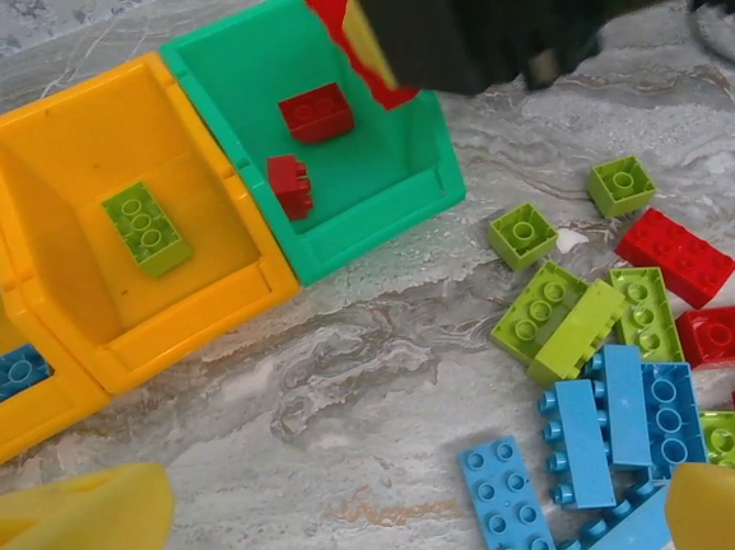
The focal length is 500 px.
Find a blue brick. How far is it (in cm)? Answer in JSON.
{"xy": [614, 545], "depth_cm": 23.2}
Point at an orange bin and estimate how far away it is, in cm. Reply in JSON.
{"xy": [116, 131], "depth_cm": 33.7}
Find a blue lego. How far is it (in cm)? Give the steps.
Pixel: (512, 522)
Opposite edges: (478, 517), (537, 497)
Size in the image = √((537 − 478)² + (517 − 497)²) = 62 px
Real size ≈ 3.2 cm
Distance = focal length × real size ÷ size in the image = 500 × 3.2 ÷ 62 = 25.8 cm
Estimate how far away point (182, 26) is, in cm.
44.9
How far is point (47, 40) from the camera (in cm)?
45.1
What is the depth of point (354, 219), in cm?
29.9
